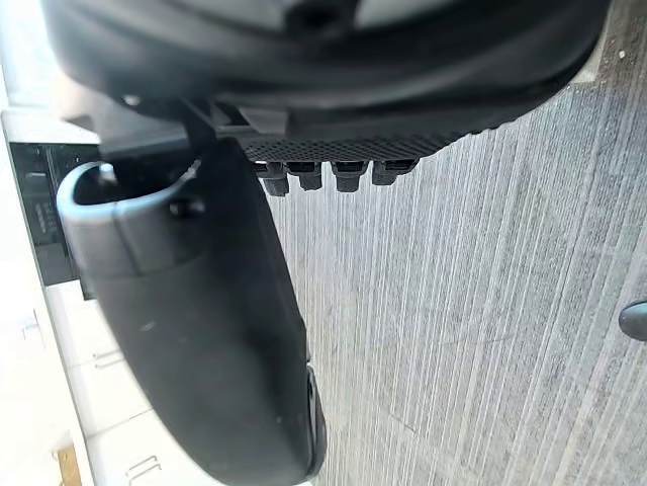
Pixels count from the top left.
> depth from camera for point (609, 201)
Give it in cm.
roughly 47.3 cm
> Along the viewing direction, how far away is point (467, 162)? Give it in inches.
roughly 24.4 in
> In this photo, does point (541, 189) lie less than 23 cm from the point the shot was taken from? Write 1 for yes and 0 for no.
0
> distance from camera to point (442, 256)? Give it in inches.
roughly 27.5 in
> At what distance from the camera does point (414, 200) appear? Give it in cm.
roughly 72.2 cm
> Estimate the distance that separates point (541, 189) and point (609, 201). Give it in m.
roughly 0.096 m
